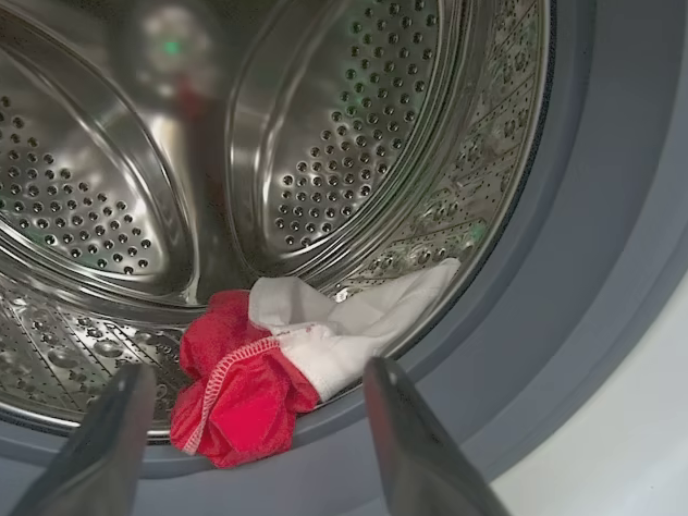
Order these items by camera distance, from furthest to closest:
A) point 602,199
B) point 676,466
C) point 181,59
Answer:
point 181,59, point 676,466, point 602,199

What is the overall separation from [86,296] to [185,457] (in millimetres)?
330

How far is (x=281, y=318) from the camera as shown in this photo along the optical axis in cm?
27.1

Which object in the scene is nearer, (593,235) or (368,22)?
(593,235)

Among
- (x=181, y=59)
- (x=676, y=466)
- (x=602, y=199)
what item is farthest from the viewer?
(x=181, y=59)

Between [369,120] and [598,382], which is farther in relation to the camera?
[369,120]

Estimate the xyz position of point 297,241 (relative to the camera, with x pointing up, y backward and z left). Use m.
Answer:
(0.015, -0.526, 0.046)

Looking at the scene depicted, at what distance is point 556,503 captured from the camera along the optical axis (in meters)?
0.21

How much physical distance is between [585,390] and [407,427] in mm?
125

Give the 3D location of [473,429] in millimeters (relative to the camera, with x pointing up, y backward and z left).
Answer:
(-64, -199, -48)

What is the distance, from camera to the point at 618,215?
0.17m

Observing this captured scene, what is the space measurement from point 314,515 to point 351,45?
0.39 metres

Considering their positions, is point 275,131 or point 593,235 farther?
point 275,131

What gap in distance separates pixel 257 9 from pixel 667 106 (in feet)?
1.18

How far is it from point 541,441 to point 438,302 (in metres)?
0.08

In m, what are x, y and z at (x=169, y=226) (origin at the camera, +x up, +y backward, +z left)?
(0.029, -0.489, 0.163)

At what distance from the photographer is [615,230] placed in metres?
0.17

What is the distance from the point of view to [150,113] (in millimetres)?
446

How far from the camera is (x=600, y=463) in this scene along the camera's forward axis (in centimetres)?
20.8

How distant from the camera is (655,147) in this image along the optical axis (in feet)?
0.50

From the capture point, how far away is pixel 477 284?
0.737ft

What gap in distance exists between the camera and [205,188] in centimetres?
48.0

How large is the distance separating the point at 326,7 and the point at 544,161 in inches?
12.45
